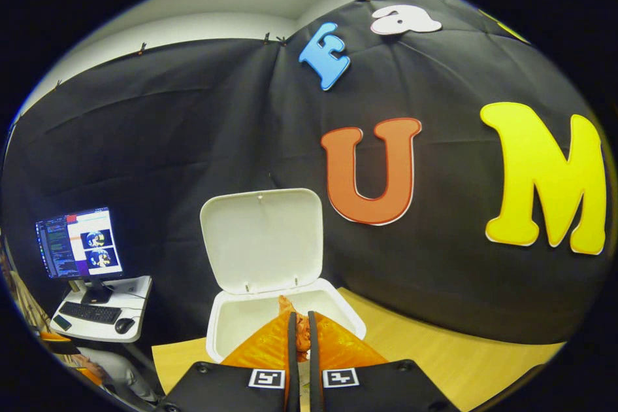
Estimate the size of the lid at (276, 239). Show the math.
Real size ≈ 19.2 cm
Opposite edges: (206, 247), (322, 235)
Apparent size = √((322 - 206)² + (247 - 235)²) = 117 px
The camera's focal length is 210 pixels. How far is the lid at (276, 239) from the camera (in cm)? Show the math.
Depth = focal length · real size / apparent size = 210 · 19.2 / 117 = 34.5 cm
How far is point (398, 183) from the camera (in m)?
0.432
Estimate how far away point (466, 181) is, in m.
0.306
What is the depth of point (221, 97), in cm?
71.9
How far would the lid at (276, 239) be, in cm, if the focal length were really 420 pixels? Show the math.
Depth = focal length · real size / apparent size = 420 · 19.2 / 117 = 68.9 cm
